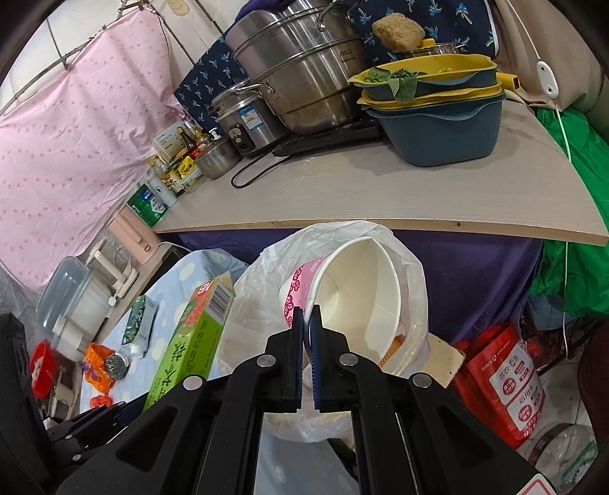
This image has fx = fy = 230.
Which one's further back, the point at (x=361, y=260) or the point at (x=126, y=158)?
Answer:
the point at (x=126, y=158)
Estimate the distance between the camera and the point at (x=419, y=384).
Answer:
approx. 6.2 cm
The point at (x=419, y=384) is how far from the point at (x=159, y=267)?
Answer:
approx. 90.1 cm
